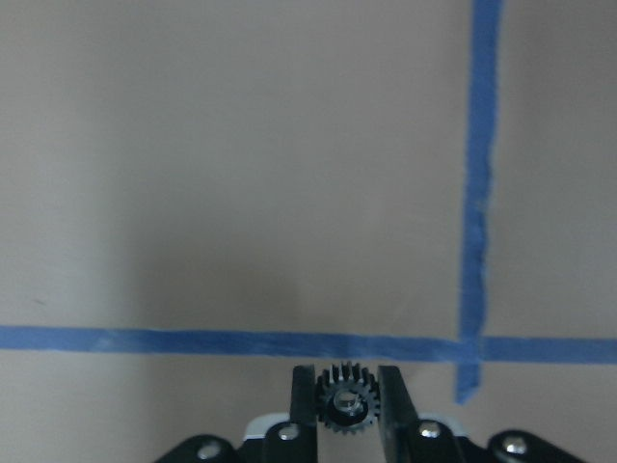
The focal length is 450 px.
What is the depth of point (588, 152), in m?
0.15
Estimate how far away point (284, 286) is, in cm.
16.6
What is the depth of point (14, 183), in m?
0.17
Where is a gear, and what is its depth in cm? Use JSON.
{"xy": [345, 391], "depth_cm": 14.2}
